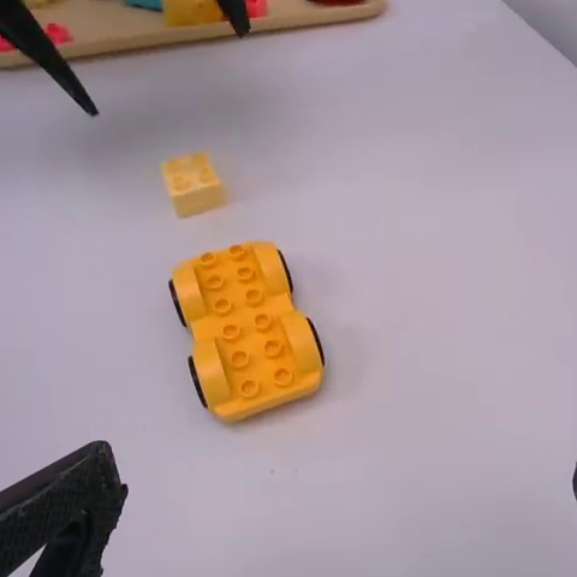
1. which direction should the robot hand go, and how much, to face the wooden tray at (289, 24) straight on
Shift it 5.4 centimetres to the left and 10.8 centimetres up.
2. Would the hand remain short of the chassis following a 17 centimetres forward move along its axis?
Nope
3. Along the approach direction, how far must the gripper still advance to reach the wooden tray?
Roughly 43.0 centimetres.
